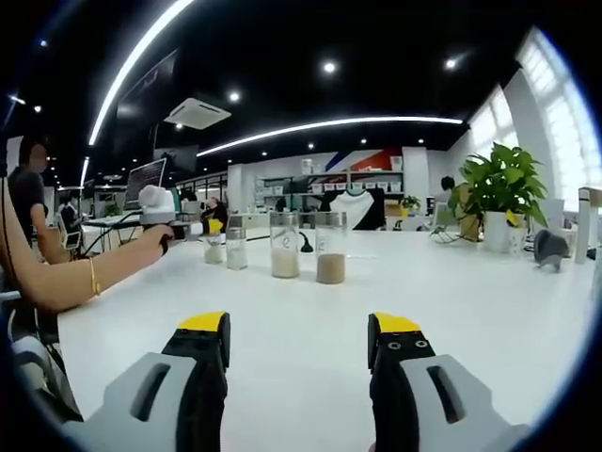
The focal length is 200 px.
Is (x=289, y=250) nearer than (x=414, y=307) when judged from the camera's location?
No

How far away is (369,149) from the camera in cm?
483.0

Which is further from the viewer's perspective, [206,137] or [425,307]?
[206,137]

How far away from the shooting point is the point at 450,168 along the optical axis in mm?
3837

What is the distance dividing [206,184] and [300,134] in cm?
306.0

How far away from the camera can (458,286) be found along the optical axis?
24.8 cm

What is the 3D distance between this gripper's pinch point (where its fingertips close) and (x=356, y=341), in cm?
8.6

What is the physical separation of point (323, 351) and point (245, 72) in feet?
10.285

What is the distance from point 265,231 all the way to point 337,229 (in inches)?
32.81

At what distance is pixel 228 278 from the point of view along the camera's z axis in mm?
359

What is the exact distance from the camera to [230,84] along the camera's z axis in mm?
2347

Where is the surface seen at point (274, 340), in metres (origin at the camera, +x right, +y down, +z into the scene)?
(-0.025, 0.116, 0.176)

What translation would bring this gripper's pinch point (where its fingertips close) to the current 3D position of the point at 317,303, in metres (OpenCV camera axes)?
(0.014, 0.053, 0.133)

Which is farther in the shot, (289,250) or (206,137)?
(206,137)

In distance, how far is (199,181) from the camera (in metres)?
5.367

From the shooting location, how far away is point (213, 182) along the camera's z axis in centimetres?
538.8

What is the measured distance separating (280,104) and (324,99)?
0.804 m

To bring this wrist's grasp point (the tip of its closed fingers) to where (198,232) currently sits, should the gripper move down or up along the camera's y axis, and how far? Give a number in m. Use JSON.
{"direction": "up", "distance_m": 0.042}

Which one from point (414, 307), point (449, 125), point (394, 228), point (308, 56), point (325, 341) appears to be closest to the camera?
point (325, 341)

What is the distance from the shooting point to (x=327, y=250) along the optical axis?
0.328m

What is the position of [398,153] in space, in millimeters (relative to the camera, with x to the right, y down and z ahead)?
(2605, -1886, 4513)

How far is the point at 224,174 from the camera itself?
17.717ft

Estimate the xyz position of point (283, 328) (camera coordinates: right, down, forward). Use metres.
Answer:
(-0.017, 0.114, 0.200)

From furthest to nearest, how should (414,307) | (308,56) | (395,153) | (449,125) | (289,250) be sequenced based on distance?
1. (395,153)
2. (449,125)
3. (308,56)
4. (289,250)
5. (414,307)

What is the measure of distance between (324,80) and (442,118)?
2297 mm

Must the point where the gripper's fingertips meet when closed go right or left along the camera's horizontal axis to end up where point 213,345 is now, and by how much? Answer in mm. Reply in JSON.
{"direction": "left", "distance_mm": 51}

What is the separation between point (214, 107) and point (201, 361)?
3.471 meters
